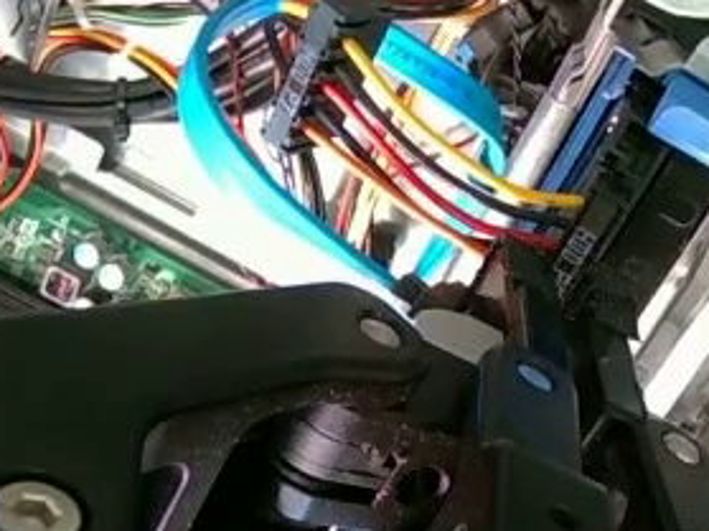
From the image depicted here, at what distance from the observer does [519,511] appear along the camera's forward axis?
0.289 ft

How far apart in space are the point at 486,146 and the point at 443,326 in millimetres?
87

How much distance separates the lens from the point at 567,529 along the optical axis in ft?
0.291

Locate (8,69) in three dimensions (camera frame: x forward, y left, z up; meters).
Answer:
(0.262, 0.082, 0.046)

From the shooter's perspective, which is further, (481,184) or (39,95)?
(39,95)

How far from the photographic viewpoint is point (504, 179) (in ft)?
0.561

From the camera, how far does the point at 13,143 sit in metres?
0.335

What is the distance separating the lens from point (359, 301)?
118 mm

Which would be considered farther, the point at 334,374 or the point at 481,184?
the point at 481,184

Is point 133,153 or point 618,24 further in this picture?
point 133,153

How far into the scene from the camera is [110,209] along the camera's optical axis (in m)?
0.338

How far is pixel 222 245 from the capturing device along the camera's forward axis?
1.102ft

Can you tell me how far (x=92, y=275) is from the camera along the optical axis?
1.107 feet

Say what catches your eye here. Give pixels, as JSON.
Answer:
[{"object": "light-blue flat data cable", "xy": [202, 102]}]

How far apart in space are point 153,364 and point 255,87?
18.0cm

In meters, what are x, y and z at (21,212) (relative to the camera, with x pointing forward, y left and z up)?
(0.338, 0.104, 0.016)

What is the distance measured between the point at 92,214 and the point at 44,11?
81mm

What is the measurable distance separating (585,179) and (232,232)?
0.188 metres
